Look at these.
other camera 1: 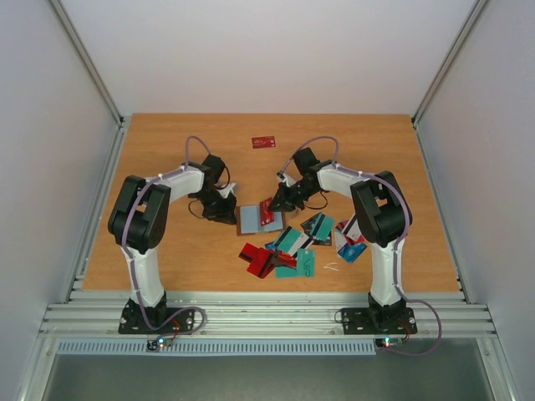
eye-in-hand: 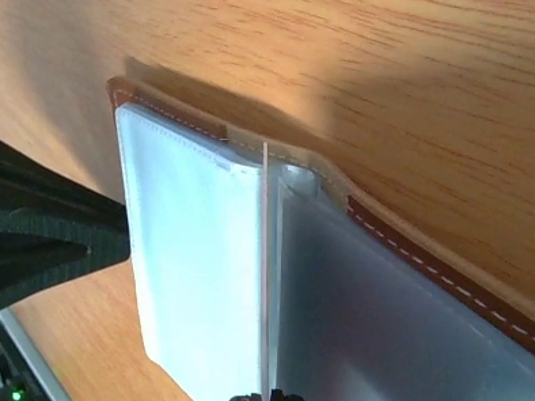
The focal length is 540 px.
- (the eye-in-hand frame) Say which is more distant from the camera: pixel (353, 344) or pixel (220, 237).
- Pixel (220, 237).
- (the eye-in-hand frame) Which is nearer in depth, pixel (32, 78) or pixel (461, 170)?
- Pixel (461, 170).
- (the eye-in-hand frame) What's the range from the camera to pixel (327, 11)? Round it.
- Approximately 4 inches.
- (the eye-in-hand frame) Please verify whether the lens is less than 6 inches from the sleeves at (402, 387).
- Yes.
